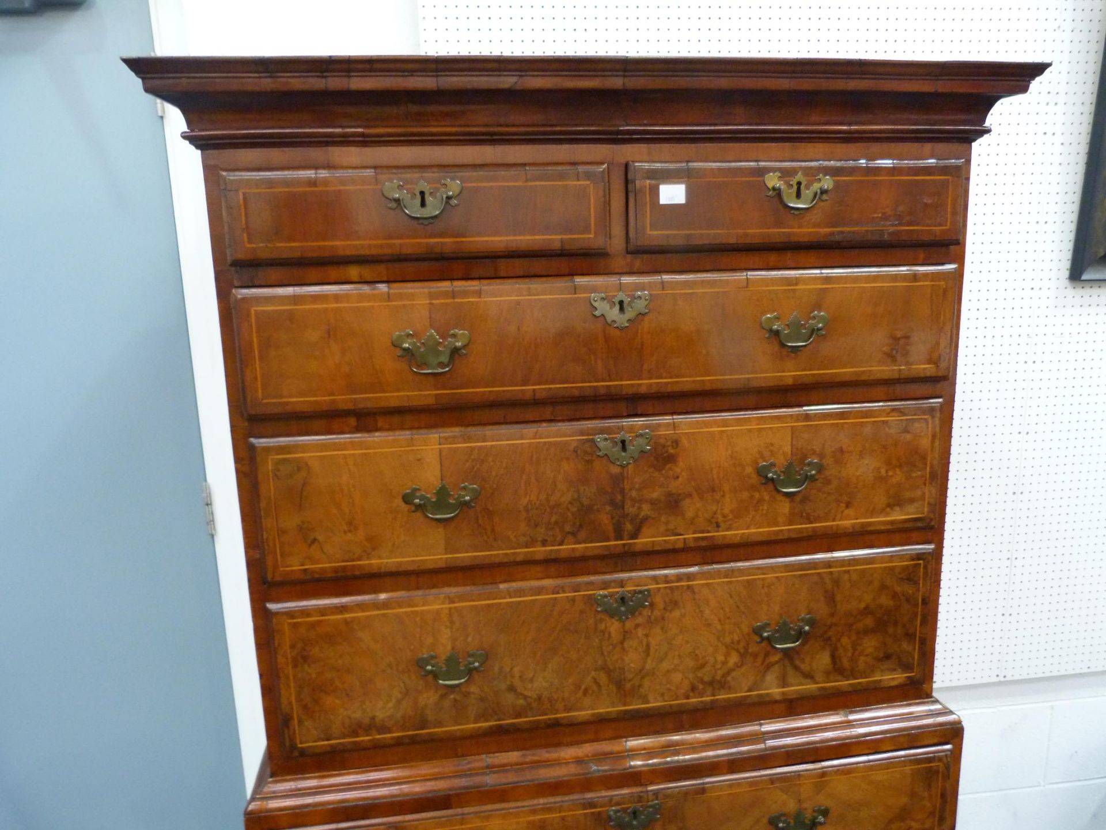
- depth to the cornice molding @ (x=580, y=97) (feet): 4.1
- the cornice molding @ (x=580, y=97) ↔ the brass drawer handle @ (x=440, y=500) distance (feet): 1.8
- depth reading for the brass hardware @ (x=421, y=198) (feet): 4.1
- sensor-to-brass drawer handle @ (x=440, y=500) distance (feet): 4.3
